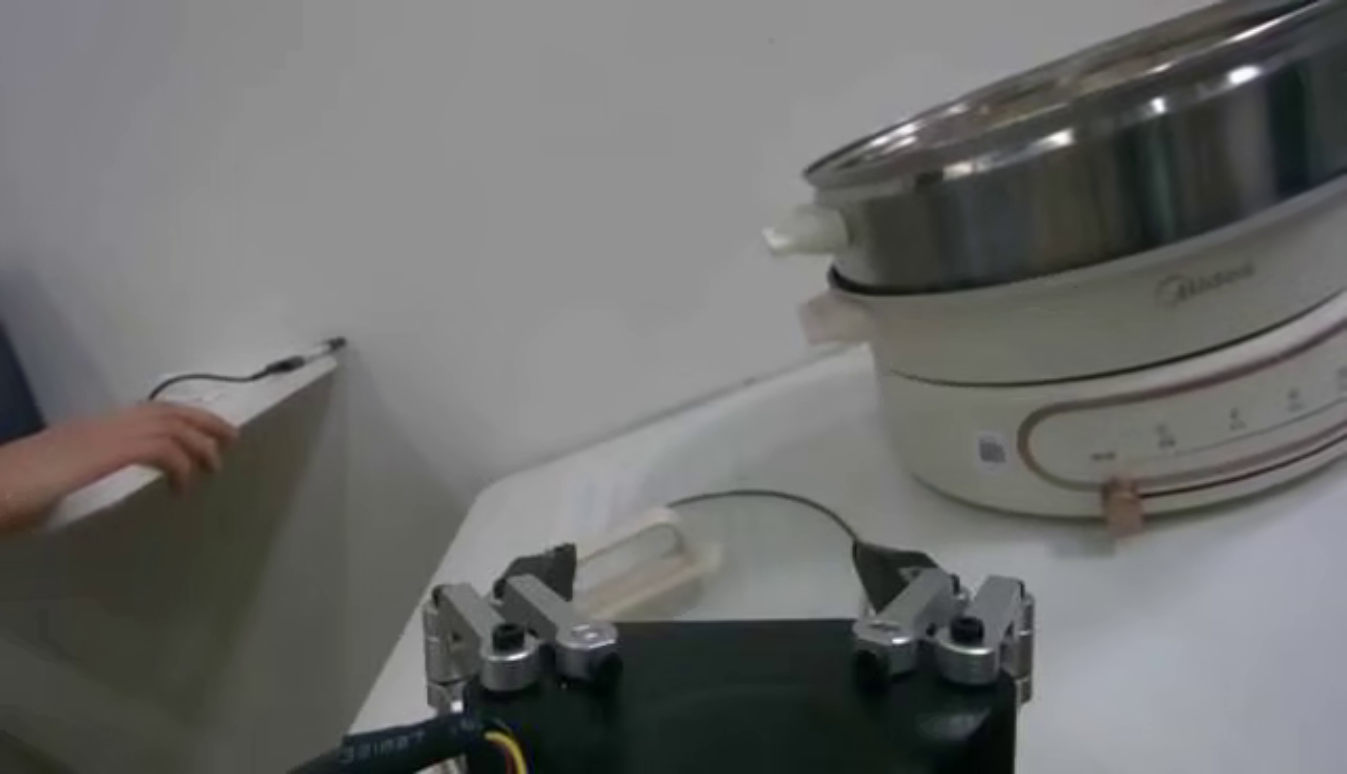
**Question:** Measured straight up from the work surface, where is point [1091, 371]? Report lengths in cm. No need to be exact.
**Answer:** Its height is 9 cm.

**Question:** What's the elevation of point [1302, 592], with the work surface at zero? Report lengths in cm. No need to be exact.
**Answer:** Its height is 0 cm.

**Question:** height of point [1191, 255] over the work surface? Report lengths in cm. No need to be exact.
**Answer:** Its height is 14 cm.

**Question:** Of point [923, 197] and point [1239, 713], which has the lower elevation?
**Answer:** Point [1239, 713] is lower.

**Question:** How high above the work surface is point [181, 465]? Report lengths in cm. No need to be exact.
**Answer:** It's 19 cm up.

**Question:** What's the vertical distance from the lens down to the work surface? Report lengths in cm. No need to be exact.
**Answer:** The camera is at 25 cm.

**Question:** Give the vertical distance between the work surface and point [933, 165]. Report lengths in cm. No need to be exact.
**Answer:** Its height is 21 cm.

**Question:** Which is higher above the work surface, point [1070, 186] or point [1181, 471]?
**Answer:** Point [1070, 186] is higher.

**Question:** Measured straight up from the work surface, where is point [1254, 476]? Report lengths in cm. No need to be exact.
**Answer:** It's 2 cm up.

